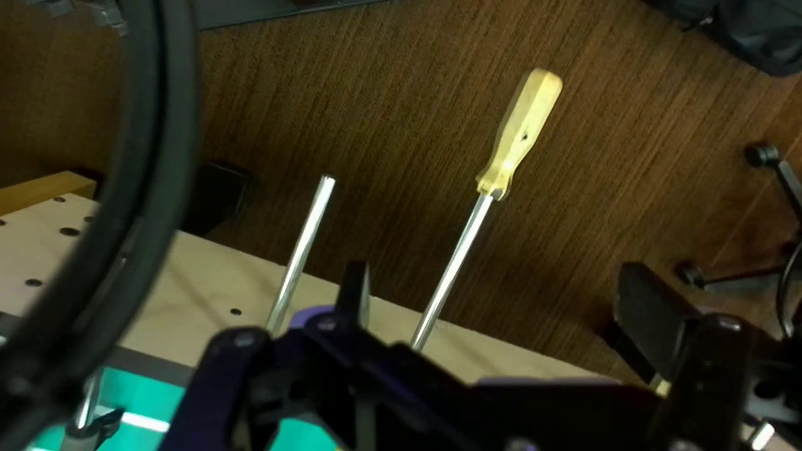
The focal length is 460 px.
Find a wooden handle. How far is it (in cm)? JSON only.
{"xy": [539, 89], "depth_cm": 40.7}
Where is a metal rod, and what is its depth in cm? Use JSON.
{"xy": [483, 204], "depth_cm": 44.8}
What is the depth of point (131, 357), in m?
0.435
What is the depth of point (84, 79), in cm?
115.0
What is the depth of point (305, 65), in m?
1.173
